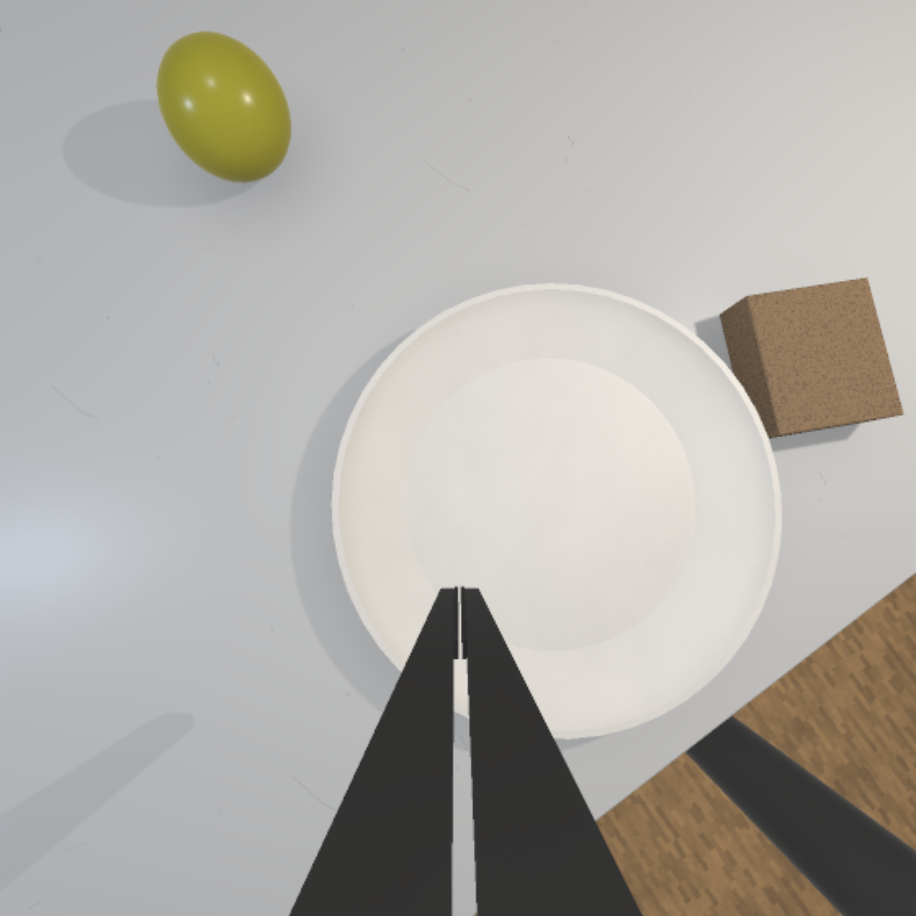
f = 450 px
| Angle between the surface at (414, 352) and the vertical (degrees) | 55° |
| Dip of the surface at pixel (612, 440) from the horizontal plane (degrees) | 0° |
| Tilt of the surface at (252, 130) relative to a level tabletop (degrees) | 65° |
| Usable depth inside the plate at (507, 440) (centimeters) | 1.8 centimeters |
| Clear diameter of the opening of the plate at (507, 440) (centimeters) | 23.8 centimeters |
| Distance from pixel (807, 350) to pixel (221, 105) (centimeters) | 33.6 centimeters |
